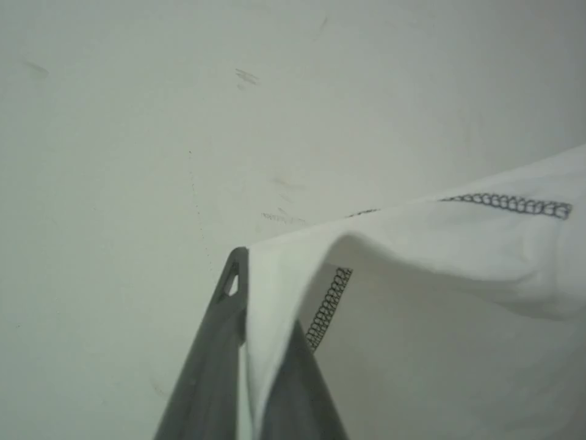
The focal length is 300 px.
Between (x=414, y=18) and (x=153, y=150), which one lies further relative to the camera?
(x=414, y=18)

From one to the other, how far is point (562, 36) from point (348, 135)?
0.20m

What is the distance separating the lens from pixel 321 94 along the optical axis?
0.632 feet

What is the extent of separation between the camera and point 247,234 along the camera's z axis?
189 mm

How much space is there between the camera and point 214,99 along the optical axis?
0.17m

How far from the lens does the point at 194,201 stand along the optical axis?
177 millimetres

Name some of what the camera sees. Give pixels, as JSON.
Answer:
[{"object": "dark stitching", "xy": [505, 205]}, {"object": "garment", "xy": [456, 244]}]

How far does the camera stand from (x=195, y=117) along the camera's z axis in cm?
17.3

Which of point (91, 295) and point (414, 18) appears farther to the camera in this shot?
point (414, 18)

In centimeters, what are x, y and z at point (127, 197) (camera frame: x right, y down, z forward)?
(-9.7, -1.3, 16.6)

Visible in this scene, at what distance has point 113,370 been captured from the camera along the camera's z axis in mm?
174

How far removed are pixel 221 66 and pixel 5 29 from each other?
166 millimetres

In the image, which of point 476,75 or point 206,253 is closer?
point 206,253

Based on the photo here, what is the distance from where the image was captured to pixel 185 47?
0.563 feet

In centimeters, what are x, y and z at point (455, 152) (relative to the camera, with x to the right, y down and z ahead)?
(11.4, -4.8, 22.3)

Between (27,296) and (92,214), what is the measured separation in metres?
0.06

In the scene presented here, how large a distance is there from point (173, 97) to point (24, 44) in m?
0.12

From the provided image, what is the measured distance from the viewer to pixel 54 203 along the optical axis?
0.15 meters
